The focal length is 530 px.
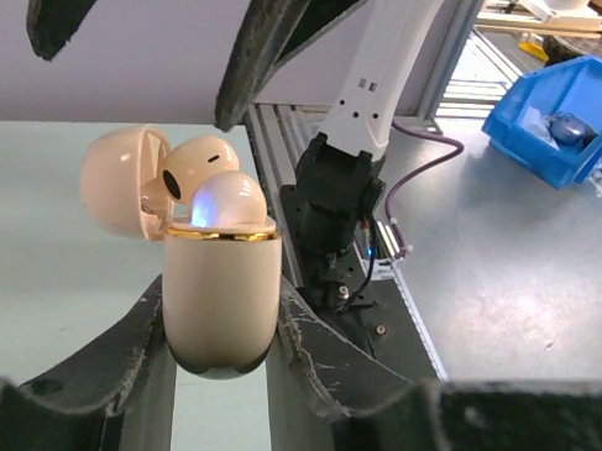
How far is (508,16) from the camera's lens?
1.288m

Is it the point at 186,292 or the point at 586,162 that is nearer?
the point at 186,292

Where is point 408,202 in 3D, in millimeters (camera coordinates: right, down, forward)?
(141, -32, 739)

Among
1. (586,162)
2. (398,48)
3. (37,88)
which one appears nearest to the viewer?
(398,48)

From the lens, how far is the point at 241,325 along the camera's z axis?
0.305 feet

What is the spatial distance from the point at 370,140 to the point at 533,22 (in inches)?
38.69

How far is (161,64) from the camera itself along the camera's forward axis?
2.508 feet

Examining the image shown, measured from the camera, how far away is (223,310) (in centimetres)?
9.1

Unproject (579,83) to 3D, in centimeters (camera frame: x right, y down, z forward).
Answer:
(45.7, -23.7, 94.4)

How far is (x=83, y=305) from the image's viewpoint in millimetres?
516

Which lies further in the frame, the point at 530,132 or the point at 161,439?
the point at 530,132

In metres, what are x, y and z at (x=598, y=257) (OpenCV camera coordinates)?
(0.374, 0.041, 0.728)

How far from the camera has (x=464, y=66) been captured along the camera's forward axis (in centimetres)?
110.2

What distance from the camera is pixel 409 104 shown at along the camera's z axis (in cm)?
91.0

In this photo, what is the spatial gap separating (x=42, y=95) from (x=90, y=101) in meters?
0.070

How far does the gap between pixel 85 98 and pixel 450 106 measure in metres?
0.612

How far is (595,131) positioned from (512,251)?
36.2 centimetres

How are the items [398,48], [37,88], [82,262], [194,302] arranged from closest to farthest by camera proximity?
[194,302]
[398,48]
[82,262]
[37,88]

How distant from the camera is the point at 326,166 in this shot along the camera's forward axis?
53.9 cm

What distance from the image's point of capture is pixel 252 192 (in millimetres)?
101

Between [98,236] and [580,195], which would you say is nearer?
[98,236]

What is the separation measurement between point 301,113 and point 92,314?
0.485m

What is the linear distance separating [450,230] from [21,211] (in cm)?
53.2
